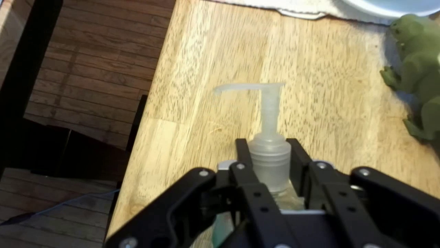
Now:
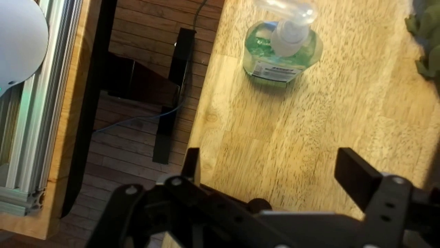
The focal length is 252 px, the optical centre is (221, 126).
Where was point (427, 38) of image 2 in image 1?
[413, 91]
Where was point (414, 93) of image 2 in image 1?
[411, 162]
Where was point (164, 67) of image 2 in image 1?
[124, 135]
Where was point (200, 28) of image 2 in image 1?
hidden
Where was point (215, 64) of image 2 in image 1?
[145, 131]
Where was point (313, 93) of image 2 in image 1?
hidden
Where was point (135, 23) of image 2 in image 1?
[94, 92]
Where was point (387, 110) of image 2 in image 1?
hidden
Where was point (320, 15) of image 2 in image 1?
[280, 68]
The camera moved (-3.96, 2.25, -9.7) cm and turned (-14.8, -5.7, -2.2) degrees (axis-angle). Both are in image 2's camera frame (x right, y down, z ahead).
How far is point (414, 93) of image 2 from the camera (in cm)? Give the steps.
In image 1: (411, 162)
Lens distortion: small
With the camera's turn undone = (411, 162) rotated by (14.8, 5.7, 2.2) degrees = (452, 105)
Disparity in x = 452 - 414 = 38 px
Pixels from centre = 452 - 221 = 231 px
Depth = (focal length * move right - pixels from centre * move ahead) / disparity = (252 * (-3.96) - 231 * (-9.7)) / 38 = (-997.92 - (-2240.7)) / 38 = 1242.78 / 38 = 32.7 cm
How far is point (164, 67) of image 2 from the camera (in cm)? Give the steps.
In image 1: (124, 135)
Lens distortion: small
With the camera's turn undone = (124, 135) rotated by (14.8, 5.7, 2.2) degrees = (151, 66)
Disparity in x = 151 - 164 = -13 px
Pixels from centre = 151 - 221 = -70 px
Depth = (focal length * move right - pixels from centre * move ahead) / disparity = (252 * (-3.96) - (-70) * (-9.7)) / (-13) = (-997.92 - 679) / (-13) = -1676.92 / (-13) = 129.0 cm
